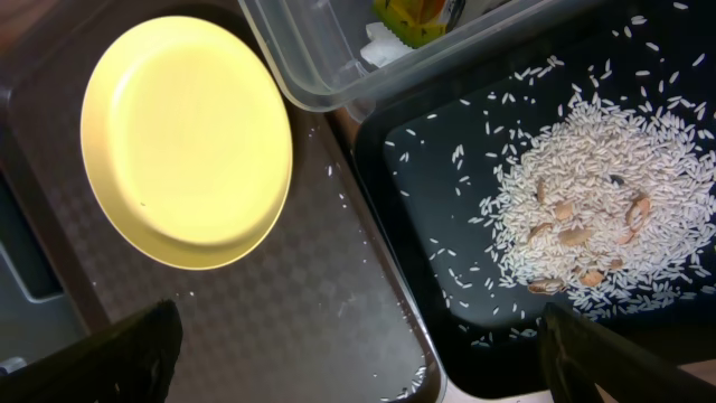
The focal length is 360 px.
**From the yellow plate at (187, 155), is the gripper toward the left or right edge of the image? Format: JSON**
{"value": "right"}

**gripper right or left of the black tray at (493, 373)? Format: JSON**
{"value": "left"}

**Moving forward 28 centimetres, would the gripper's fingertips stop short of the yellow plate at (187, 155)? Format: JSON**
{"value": false}

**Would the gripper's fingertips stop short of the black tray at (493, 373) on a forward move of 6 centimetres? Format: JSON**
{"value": true}

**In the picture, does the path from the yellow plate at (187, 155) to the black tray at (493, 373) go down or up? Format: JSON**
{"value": "down"}

